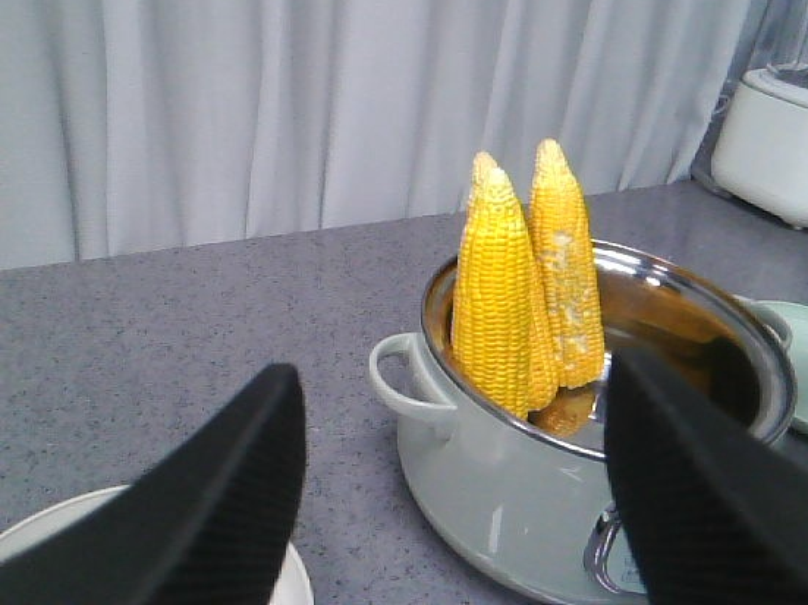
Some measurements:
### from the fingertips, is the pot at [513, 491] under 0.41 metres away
Yep.

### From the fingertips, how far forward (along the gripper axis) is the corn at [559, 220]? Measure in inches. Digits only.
15.2

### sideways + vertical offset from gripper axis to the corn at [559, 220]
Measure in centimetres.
8.4 to the right, then 11.9 down

